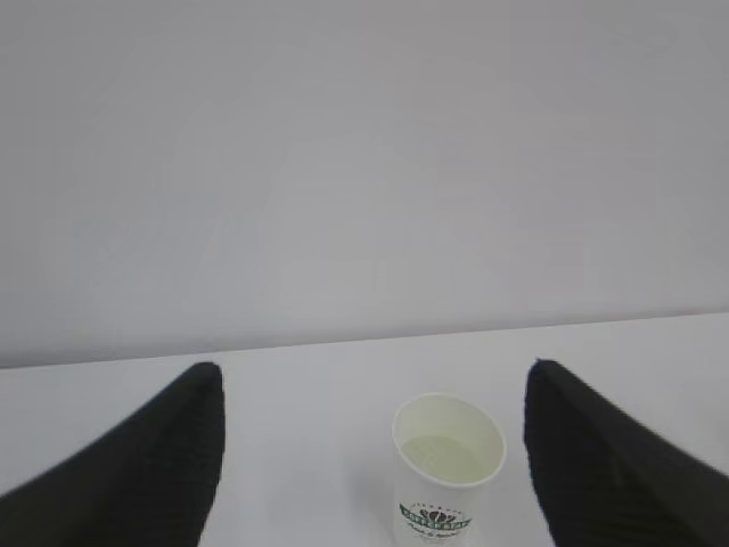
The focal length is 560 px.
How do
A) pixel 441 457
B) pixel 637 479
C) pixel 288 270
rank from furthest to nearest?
pixel 288 270 > pixel 441 457 > pixel 637 479

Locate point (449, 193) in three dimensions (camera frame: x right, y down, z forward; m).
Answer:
(0.093, -0.068, 0.614)

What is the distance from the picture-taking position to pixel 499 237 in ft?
2.171

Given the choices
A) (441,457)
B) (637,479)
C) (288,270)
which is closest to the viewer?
(637,479)

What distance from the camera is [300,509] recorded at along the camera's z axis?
1.557 ft

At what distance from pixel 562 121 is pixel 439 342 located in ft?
0.947

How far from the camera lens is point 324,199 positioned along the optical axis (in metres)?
0.587

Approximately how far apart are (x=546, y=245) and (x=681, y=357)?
0.224 m

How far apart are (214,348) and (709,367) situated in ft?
1.971

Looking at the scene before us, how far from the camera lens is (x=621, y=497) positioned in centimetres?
7.9

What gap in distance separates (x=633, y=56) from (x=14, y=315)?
68.7 cm

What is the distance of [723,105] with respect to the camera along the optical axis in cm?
62.1

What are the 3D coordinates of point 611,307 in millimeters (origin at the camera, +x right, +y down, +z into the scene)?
(335, 71, 767)

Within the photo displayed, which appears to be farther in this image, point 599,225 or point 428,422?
point 599,225

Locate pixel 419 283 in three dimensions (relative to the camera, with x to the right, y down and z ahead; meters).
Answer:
(0.067, 0.034, 0.677)

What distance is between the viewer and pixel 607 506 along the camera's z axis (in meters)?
0.082

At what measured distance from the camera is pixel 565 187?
640 mm

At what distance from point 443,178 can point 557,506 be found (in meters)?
0.522

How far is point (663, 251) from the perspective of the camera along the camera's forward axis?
72.8 centimetres

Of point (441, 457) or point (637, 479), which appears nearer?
point (637, 479)

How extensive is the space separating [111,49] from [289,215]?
22.0cm

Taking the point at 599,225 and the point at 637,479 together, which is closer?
the point at 637,479

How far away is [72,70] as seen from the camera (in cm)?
47.0
